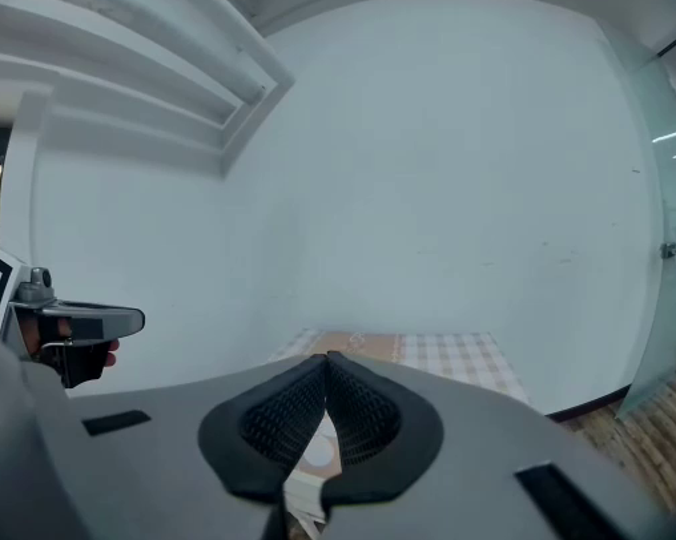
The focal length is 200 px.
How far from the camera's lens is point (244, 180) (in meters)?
0.969

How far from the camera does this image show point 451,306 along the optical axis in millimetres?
774

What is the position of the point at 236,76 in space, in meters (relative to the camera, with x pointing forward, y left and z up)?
(0.674, 0.494, 0.946)

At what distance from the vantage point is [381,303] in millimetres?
855

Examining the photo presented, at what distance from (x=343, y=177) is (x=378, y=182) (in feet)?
0.498

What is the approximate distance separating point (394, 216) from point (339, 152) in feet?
1.212

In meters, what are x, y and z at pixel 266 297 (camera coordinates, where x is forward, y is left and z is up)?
(1.029, 0.374, -0.147)

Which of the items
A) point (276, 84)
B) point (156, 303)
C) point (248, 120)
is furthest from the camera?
point (248, 120)

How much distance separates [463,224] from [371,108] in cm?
62.5

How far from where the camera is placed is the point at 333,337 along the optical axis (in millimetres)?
814

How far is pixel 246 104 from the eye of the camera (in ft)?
2.926

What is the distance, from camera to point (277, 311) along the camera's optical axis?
1024mm

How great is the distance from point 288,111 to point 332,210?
0.591 meters

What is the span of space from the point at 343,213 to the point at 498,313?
782 mm

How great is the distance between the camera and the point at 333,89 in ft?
2.462

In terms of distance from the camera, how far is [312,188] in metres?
0.865

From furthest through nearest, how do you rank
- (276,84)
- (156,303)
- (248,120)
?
1. (248,120)
2. (276,84)
3. (156,303)

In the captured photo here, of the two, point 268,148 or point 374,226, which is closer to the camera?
point 374,226

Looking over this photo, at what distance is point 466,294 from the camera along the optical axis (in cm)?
75.1

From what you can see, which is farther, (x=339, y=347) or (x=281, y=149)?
(x=281, y=149)

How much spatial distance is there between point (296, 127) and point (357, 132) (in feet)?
1.034

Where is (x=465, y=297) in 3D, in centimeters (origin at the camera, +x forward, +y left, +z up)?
(75.4, -51.7, -11.6)
